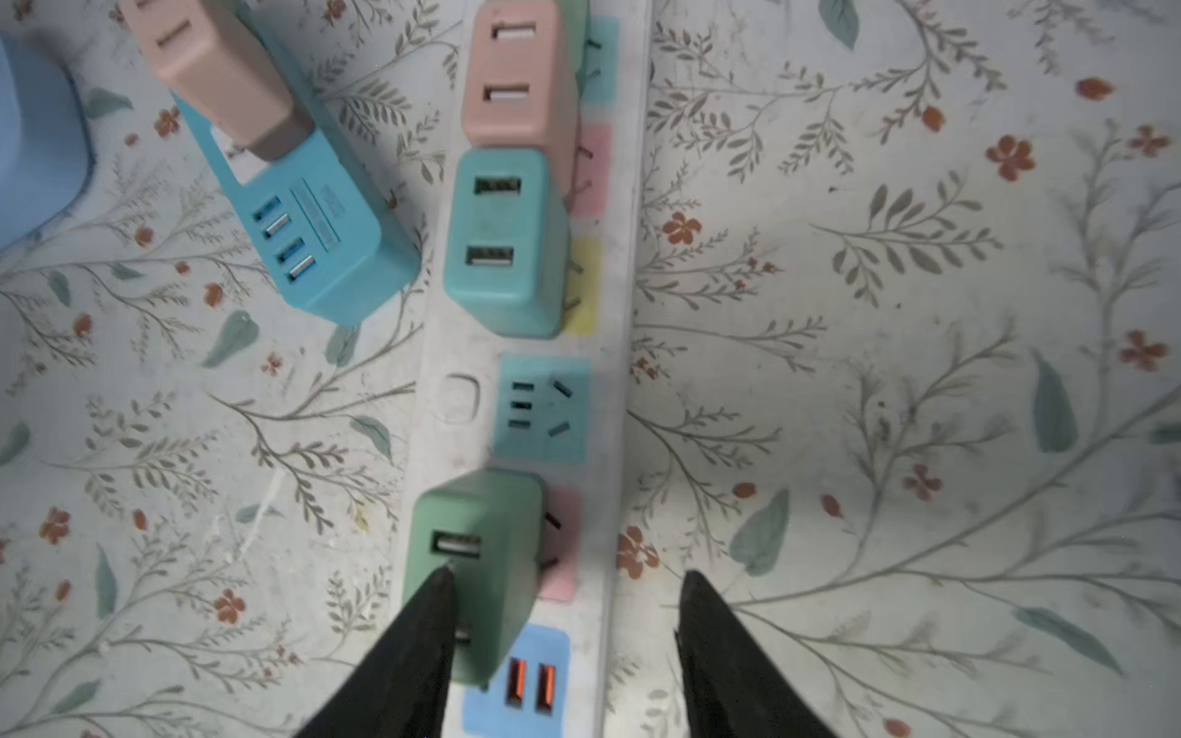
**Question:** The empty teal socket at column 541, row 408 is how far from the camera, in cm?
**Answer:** 14.5 cm.

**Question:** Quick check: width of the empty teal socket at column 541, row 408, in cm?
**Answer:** 3.3 cm.

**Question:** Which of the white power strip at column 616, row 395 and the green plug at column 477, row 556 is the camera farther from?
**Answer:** The white power strip.

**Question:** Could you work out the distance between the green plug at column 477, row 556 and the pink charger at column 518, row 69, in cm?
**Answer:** 11.7 cm.

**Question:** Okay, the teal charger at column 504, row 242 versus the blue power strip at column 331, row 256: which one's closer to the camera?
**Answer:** The teal charger.

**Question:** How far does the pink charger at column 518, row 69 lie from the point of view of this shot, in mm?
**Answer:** 111 mm.

